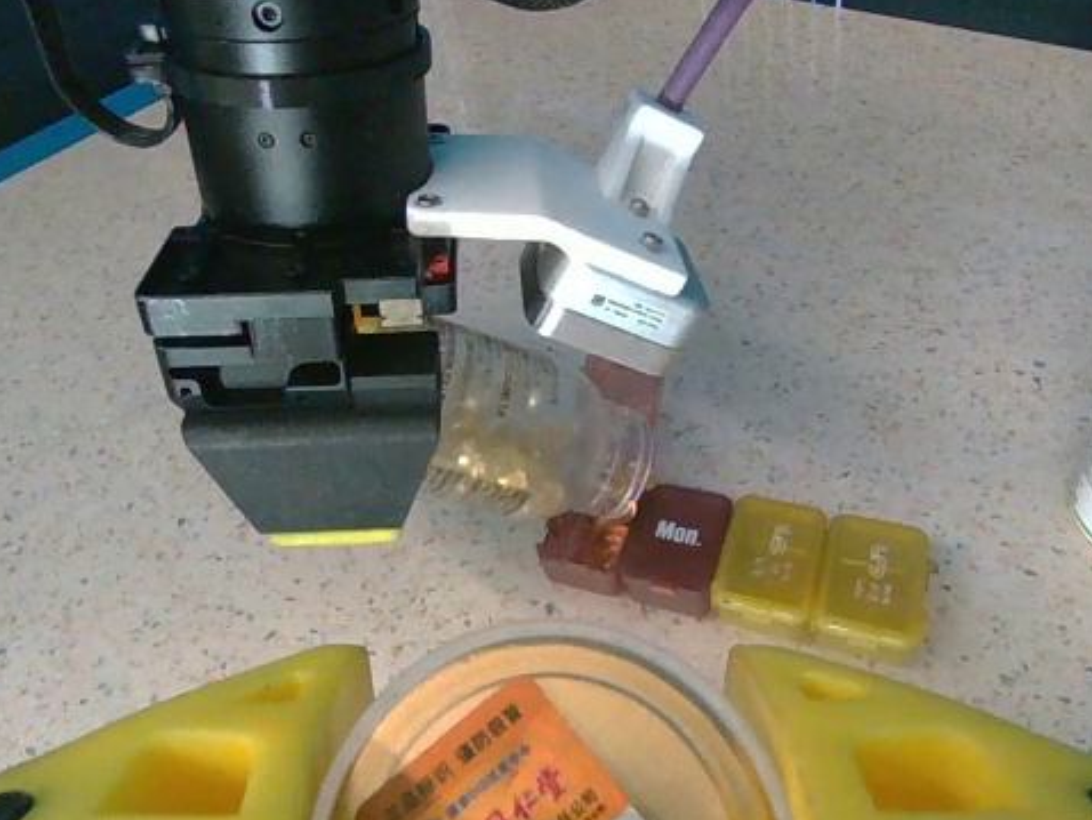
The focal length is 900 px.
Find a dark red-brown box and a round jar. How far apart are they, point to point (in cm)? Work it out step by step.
Dark red-brown box: at (583, 553), depth ≈ 28.6 cm
Round jar: at (492, 812), depth ≈ 7.1 cm
Difference across the image ≈ 3.1 cm
Depth difference = 28.6 - 7.1 = 21.5 cm
Straight-line distance = √(difference across the image² + depth difference²) = √(3.1² + 21.5²) = 21.7 cm
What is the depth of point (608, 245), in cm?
20.9
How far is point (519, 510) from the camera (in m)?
0.262
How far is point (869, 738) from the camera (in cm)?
7.0
